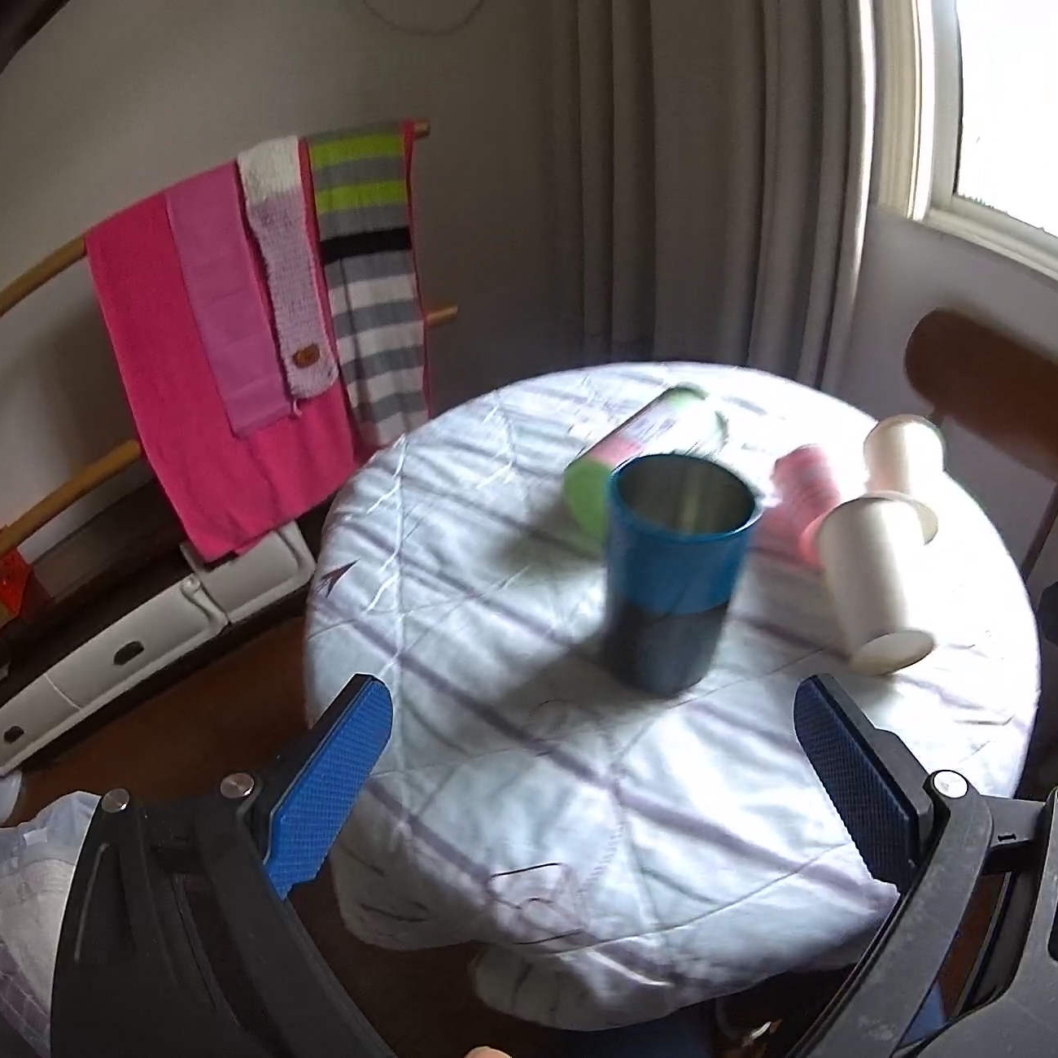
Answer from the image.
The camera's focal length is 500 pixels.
Q: I want the one farther from the camera, the blue metal cup @ x=684, y=516 or the green-lidded canister @ x=679, y=420.
A: the green-lidded canister
Q: What's the grasp width for the blue metal cup @ x=684, y=516?
A: 57 mm
Q: From end to end, how long is the blue metal cup @ x=684, y=516?
A: 116 mm
Q: Measure the green-lidded canister @ x=679, y=420 to the blue metal cup @ x=684, y=516, straight line.
A: 136 mm
